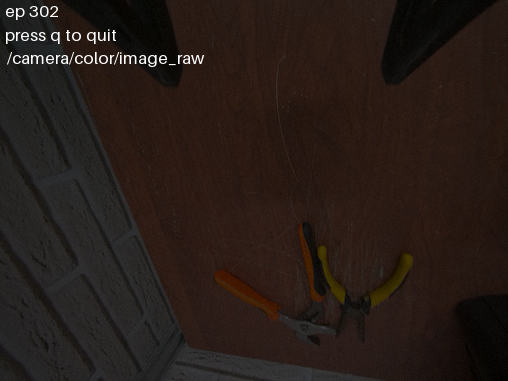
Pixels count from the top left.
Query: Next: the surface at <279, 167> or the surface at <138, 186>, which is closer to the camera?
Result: The surface at <279, 167> is nearer the lens.
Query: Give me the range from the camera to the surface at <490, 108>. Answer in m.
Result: The surface at <490, 108> sits about 0.156 m away.
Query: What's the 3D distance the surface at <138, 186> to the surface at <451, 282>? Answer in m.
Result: 0.427 m
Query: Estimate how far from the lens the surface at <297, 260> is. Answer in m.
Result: It's 0.279 m away.
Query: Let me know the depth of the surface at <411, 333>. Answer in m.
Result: Depth: 0.262 m.
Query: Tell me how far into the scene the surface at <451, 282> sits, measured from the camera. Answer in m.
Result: 0.218 m.
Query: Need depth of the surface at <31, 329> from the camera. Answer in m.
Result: 0.274 m or so.
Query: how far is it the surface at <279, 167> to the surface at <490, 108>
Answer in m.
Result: The distance is about 0.191 m.
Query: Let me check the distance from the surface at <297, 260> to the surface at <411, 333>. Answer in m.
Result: They're about 0.179 m apart.
